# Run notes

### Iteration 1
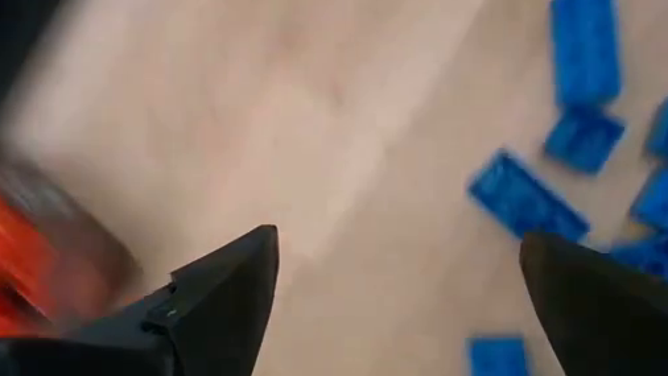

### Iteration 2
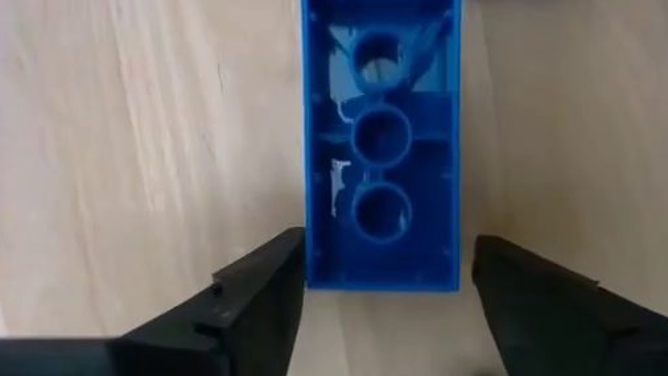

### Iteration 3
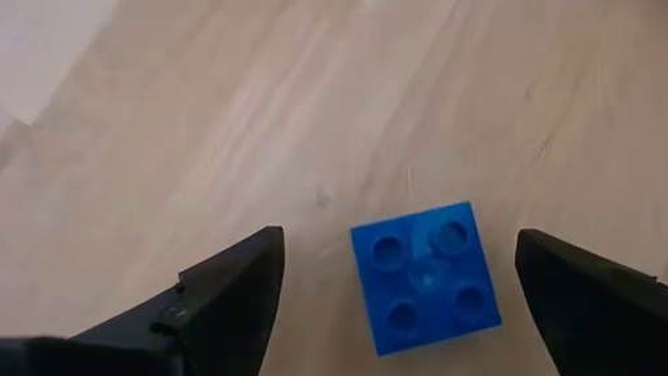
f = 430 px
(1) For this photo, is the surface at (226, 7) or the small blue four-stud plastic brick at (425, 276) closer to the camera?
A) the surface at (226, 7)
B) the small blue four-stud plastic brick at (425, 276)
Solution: B
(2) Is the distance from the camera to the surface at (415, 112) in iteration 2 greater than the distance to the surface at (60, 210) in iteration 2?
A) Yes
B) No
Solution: B
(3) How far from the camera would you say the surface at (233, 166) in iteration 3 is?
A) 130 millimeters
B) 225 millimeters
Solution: A
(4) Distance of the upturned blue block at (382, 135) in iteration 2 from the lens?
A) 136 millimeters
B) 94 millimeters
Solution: B
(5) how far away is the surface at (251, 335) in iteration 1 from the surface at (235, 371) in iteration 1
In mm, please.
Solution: 9 millimeters
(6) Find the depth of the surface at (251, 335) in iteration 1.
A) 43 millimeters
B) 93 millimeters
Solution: B
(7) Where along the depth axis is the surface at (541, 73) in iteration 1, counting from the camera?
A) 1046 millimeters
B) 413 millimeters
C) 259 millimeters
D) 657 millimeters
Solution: C
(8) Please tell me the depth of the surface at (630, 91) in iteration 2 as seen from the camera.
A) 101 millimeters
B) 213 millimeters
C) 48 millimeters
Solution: A
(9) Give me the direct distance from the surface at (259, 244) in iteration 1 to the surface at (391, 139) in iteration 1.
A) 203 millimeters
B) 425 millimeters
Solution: A
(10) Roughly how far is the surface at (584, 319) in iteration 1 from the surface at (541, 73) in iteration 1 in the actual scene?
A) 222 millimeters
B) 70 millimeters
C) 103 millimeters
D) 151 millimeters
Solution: A
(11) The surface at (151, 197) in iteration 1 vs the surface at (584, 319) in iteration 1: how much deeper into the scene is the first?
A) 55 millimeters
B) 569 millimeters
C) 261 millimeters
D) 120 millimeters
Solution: C
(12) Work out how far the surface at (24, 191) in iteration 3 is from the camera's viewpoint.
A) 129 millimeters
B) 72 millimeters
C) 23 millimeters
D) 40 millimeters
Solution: A
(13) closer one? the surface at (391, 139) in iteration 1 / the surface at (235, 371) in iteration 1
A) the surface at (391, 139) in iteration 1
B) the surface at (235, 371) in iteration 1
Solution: B
